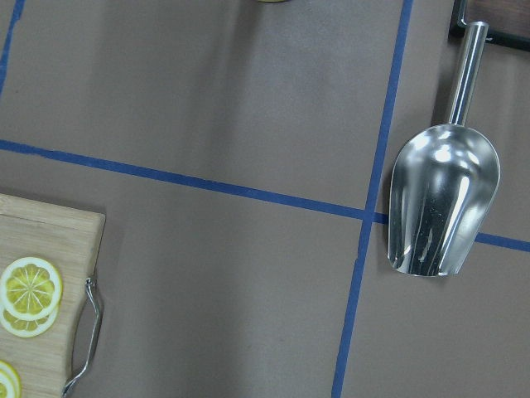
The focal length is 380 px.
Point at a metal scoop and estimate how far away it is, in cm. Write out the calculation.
Pixel: (445, 174)
Edges: (417, 135), (500, 174)
Size in the image = √((500 − 417)² + (174 − 135)²) = 92 px
True size ≈ 8.1 cm
Depth = focal length × true size ÷ size in the image = 380 × 8.1 ÷ 92 = 33.5 cm
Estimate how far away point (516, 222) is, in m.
0.388
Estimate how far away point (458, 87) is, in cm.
35.3
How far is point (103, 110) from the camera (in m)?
0.392
